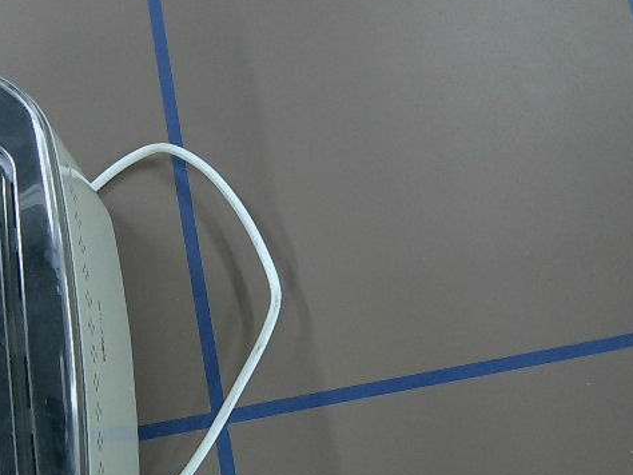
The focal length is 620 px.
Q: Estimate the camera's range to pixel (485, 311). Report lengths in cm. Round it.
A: 47cm
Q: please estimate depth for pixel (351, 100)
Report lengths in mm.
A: 497mm
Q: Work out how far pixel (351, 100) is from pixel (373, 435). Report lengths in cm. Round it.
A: 26cm
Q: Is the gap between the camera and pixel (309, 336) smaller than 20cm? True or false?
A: False
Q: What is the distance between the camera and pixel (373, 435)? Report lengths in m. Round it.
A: 0.44m
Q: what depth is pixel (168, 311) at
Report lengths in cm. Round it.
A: 44cm
